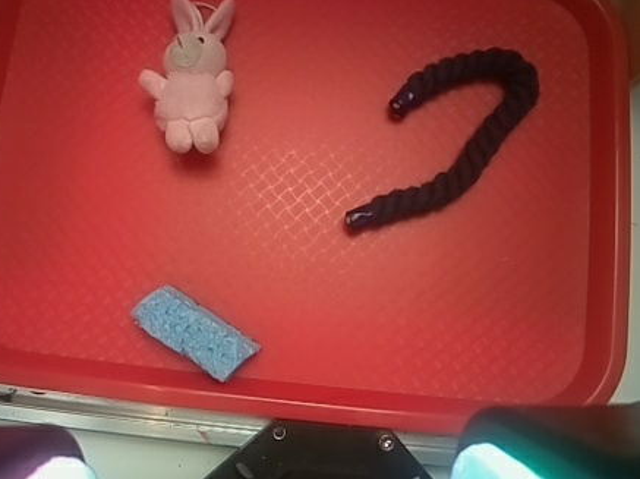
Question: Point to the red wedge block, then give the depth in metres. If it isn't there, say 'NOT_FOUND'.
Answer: NOT_FOUND

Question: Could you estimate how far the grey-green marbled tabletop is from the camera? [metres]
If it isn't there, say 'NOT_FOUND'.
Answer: NOT_FOUND

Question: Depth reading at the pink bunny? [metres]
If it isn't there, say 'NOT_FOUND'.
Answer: approximately 0.271 m

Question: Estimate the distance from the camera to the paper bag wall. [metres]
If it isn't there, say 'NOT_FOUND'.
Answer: NOT_FOUND

